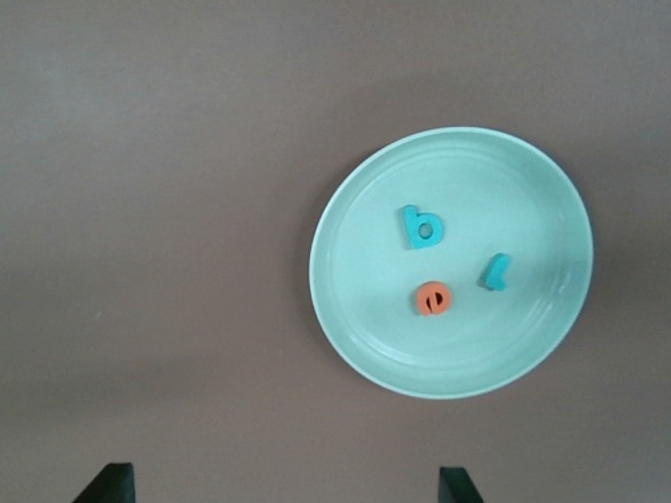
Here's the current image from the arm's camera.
the blue plate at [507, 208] left/right of gripper	right
the blue plate z-depth (cm)	37
Image-frame vertical shift to point the fingers at the blue plate	up
